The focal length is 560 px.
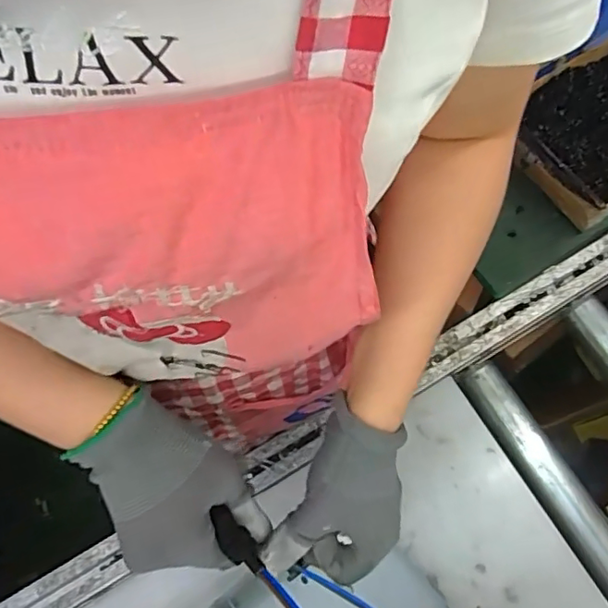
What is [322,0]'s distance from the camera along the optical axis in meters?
0.17

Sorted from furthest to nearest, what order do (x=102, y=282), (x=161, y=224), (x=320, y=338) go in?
(x=320, y=338)
(x=102, y=282)
(x=161, y=224)

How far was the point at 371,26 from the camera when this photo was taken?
179 millimetres

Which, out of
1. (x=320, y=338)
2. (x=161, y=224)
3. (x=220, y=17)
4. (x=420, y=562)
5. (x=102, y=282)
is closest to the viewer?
(x=220, y=17)

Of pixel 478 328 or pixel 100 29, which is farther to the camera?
pixel 478 328

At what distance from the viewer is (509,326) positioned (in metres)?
0.59

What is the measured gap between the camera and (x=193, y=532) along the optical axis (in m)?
0.34

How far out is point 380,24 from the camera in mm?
178

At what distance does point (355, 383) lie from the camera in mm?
368

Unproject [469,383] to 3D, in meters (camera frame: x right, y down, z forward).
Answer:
(0.187, 0.089, 0.605)

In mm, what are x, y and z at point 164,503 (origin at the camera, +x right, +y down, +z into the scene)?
(-78, 115, 337)

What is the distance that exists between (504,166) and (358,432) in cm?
19.5

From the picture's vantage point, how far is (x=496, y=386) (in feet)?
1.93

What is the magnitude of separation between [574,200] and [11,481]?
129.0 centimetres

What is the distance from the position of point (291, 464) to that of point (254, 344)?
298mm

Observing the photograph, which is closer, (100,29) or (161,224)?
(100,29)

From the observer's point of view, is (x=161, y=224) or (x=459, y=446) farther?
(x=459, y=446)

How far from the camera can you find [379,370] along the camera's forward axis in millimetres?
352

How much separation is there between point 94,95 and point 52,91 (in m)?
0.01

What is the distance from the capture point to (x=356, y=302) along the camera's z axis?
0.27 meters

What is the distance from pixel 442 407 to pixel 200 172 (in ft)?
1.45

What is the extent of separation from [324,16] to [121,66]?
6.7 cm

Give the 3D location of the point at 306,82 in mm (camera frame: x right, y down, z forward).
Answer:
(2, -74, 188)
